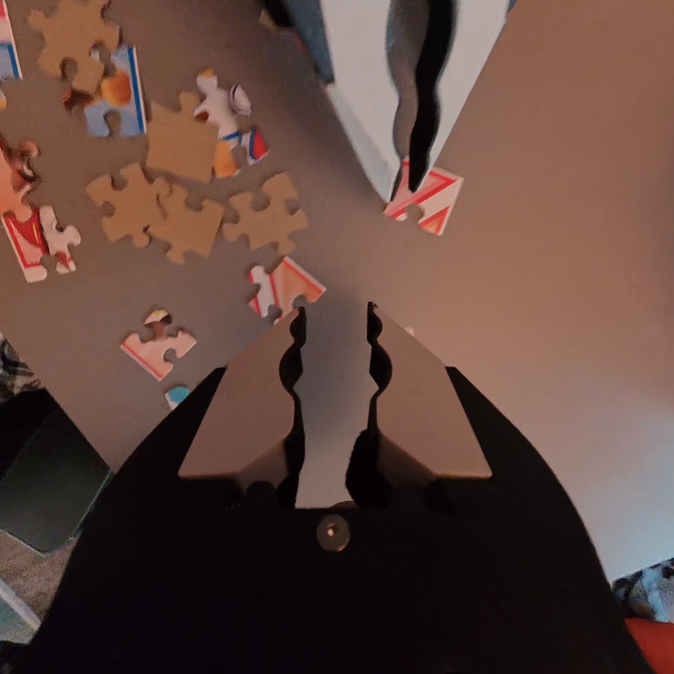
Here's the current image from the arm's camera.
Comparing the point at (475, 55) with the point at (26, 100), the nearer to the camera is the point at (475, 55).
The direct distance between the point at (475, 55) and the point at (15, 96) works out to 0.24 m.
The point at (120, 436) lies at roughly 0.20 m from the camera.
